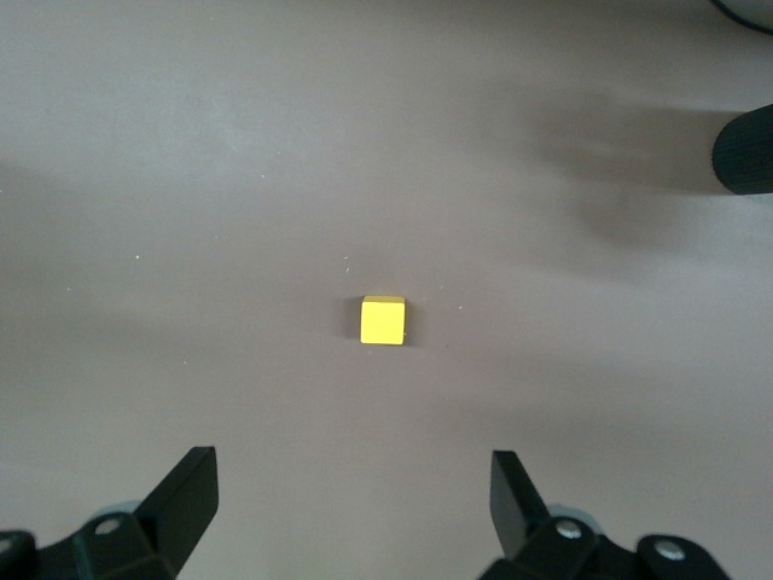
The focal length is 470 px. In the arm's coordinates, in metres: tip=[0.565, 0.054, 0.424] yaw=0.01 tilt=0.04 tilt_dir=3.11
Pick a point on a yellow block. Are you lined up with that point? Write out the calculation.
Yellow block: at (382, 326)
Where the gripper would land: (389, 306)
Gap right in the image ≈ -0.008 m
Gap up in the image ≈ -0.024 m
Image right, in the arm's axes = (cos(yaw), sin(yaw)) = (cos(0.01), sin(0.01)) = (1.000, 0.010)
Image up, in the arm's axes = (-sin(yaw), cos(yaw)) = (-0.010, 1.000)
Move = gap right × image right + gap up × image up = -0.008 × (1.000, 0.010) + (-0.024) × (-0.010, 1.000) = (-0.008, -0.024) m
Goal = tip + move = (0.565, 0.054) + (-0.008, -0.024) = (0.557, 0.030) m
Length of the move = √((-0.008)² + (-0.024)²) = 0.025 m
Lined up (within 0.02 m)? 0.025 ≥ 0.02, so no
